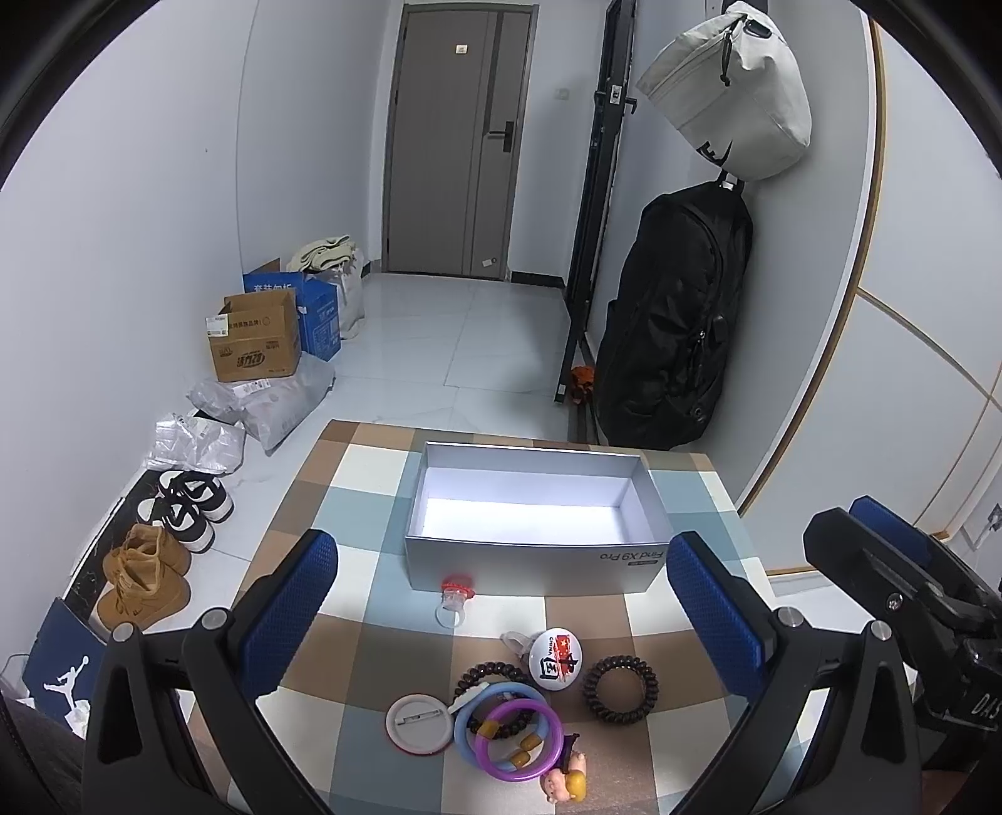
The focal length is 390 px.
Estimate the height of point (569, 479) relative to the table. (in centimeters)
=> 3.0
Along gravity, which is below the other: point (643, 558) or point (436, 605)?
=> point (436, 605)
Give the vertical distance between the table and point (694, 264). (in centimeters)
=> 19.3
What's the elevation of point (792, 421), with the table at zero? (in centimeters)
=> 6.2
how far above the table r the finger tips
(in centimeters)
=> 14.5
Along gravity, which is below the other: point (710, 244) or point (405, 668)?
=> point (405, 668)
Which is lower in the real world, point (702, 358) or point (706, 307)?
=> point (702, 358)
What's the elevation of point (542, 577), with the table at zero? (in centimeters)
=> 2.5
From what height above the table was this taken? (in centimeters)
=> 25.1
